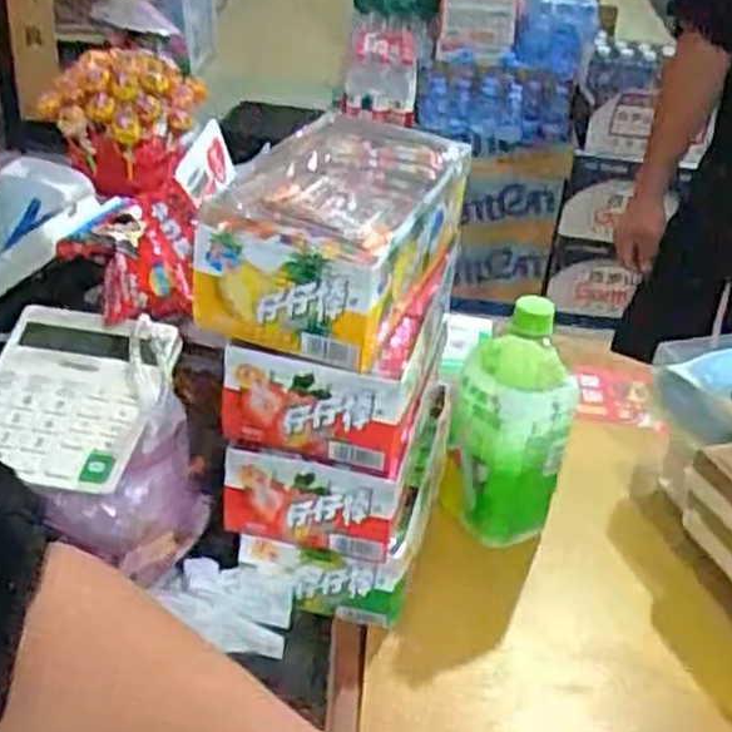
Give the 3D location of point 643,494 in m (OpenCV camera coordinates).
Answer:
(0.258, 0.119, 0.895)

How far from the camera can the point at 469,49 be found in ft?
7.552

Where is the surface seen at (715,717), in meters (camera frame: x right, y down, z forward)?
(0.250, 0.252, 0.691)

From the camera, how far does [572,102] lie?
92.41 inches

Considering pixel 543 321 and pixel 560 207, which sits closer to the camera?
pixel 543 321

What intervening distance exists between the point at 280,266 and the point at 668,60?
194.4cm

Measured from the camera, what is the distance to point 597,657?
2.422 feet

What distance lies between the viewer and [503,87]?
92.22 inches

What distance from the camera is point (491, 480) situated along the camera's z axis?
787mm

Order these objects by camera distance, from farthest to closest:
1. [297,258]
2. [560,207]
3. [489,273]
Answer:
[489,273], [560,207], [297,258]

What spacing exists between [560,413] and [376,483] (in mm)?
181

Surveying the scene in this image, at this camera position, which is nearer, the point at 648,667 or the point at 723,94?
the point at 648,667

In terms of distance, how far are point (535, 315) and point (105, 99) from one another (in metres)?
0.435

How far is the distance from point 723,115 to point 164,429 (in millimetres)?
1515

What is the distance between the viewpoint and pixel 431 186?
0.725 m

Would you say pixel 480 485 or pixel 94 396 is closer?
pixel 94 396

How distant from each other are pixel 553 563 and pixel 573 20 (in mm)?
1838

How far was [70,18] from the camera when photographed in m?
2.667

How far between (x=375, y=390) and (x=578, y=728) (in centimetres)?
29.7

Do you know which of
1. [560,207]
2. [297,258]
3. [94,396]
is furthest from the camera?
[560,207]

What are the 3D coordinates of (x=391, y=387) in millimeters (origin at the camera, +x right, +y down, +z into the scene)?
(16, 14, 615)

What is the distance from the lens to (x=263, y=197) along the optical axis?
0.690 m

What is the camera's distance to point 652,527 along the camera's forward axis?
85.7 centimetres
